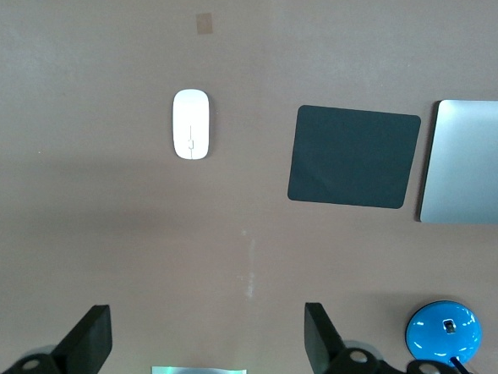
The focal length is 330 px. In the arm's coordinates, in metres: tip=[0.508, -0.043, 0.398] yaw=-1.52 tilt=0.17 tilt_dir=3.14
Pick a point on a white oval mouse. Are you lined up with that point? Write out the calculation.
White oval mouse: at (190, 101)
Going straight down, the gripper lands at: (225, 160)
Error right in the image ≈ -0.054 m
Error up in the image ≈ 0.099 m
Image right, in the arm's axes = (cos(yaw), sin(yaw)) = (cos(-1.52), sin(-1.52)) = (0.051, -0.999)
Image up, in the arm's axes = (-sin(yaw), cos(yaw)) = (0.999, 0.051)
Move = error right × image right + error up × image up = -0.054 × (0.051, -0.999) + 0.099 × (0.999, 0.051) = (0.096, 0.059) m
Target = tip + move = (0.508, -0.043) + (0.096, 0.059) = (0.604, 0.016) m
Length of the move = √(0.096² + 0.059²) = 0.113 m
Lined up (within 0.02 m)? 0.113 ≥ 0.02, so no
